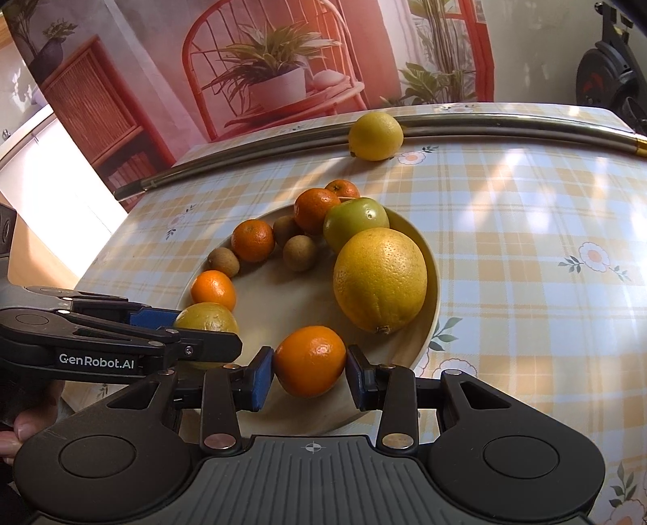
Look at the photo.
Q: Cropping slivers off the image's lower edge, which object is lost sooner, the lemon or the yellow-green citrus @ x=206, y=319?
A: The yellow-green citrus.
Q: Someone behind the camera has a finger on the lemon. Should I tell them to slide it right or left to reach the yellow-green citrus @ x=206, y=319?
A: Left.
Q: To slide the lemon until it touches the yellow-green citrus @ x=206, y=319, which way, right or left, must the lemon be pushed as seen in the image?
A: Left.
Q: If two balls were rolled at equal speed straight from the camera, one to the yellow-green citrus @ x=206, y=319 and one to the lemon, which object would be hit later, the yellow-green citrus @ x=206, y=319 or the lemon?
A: The lemon.
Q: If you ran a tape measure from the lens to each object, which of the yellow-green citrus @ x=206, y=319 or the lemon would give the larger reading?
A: The lemon.
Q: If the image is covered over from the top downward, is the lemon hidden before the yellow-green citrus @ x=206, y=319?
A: Yes.
